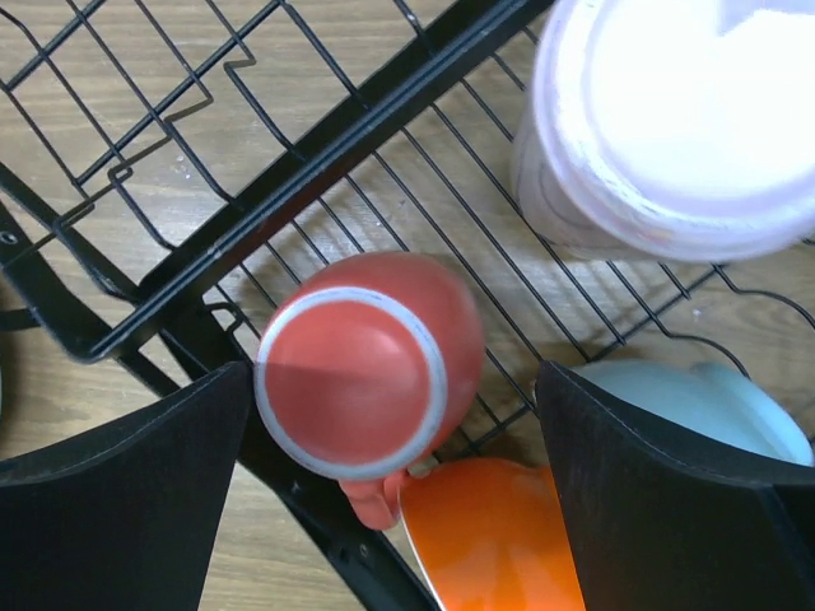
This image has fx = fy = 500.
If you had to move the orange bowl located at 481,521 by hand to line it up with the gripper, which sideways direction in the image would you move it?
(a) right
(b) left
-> b
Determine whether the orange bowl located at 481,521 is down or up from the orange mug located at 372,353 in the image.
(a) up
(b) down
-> b
